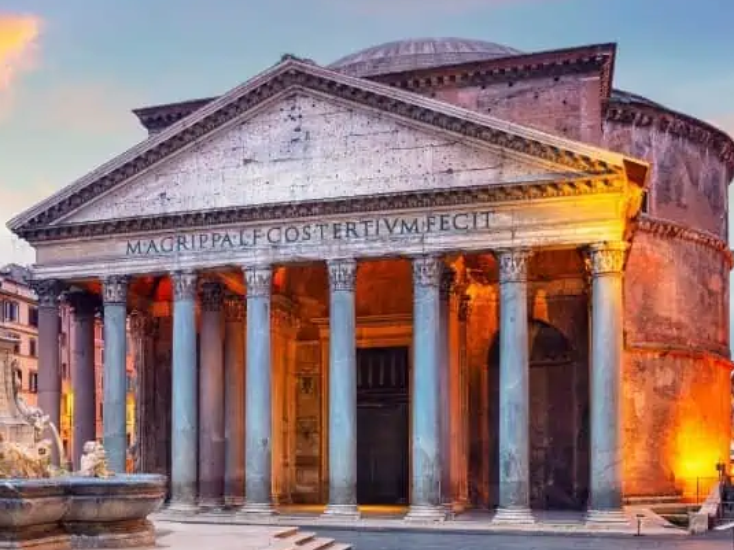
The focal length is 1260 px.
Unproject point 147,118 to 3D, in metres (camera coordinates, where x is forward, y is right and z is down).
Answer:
(40.85, -7.21, -5.15)

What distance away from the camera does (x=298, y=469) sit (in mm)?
38365

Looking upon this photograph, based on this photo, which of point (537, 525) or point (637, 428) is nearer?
point (537, 525)

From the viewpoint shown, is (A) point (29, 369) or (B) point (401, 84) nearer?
(B) point (401, 84)

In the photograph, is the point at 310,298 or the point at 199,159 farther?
the point at 310,298

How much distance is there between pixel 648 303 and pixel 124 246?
17134 millimetres

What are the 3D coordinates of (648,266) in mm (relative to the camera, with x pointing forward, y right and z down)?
(40700, 8784, -261)

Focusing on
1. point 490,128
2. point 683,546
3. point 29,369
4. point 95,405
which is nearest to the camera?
point 683,546

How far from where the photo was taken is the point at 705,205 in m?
44.0

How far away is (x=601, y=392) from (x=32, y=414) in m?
15.5

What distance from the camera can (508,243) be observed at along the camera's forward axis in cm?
2983

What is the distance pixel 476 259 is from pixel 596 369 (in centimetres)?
658

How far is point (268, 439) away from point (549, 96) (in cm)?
1325

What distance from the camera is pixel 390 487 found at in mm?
38626

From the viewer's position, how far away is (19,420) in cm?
1691

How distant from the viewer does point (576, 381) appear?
3657 cm

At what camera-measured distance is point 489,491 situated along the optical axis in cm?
3643

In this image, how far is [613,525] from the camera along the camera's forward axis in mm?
28405

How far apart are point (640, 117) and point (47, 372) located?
20338 millimetres

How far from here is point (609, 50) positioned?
119ft

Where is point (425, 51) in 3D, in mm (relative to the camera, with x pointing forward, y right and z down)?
(44990, 2055, -7926)

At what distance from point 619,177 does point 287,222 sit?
26.6 feet

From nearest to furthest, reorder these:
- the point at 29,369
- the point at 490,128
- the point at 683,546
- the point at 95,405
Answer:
the point at 683,546 → the point at 490,128 → the point at 95,405 → the point at 29,369
